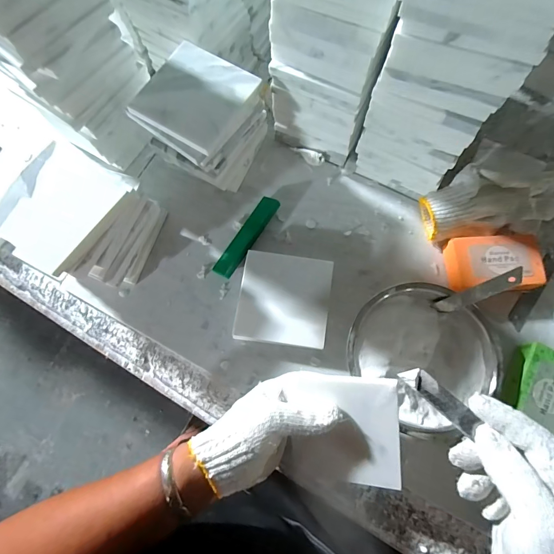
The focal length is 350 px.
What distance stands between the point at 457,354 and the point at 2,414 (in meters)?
1.390

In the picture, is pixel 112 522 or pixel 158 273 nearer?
pixel 112 522

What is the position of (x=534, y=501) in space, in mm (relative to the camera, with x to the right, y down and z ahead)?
(165, 144, 221)

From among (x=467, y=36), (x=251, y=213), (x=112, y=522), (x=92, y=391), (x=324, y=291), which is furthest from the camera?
(x=92, y=391)

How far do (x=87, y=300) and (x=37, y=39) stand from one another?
26.4 cm

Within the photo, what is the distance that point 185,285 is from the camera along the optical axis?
42.1cm

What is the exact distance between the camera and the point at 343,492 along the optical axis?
1.183 ft

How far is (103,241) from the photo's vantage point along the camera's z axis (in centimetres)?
34.4

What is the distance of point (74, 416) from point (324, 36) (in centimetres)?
126.9

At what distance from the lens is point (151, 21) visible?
16.27 inches

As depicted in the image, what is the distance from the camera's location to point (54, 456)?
1106 mm

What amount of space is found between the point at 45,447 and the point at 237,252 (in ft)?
3.752

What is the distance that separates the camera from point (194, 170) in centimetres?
41.9

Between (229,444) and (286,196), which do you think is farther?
(286,196)

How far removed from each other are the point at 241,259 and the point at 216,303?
2.35 inches

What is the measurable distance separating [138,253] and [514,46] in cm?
39.0

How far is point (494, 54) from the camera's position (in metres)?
0.246

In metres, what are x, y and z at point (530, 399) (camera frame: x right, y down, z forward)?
(0.252, 0.121, 0.343)

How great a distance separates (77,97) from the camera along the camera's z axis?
34.8 centimetres

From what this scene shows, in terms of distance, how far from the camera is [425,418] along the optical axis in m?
0.338

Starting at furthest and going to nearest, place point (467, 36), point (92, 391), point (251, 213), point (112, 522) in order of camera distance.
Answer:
point (92, 391), point (251, 213), point (112, 522), point (467, 36)

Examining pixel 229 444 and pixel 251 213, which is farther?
pixel 251 213

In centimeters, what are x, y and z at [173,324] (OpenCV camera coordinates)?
(-12.1, 5.5, 41.0)
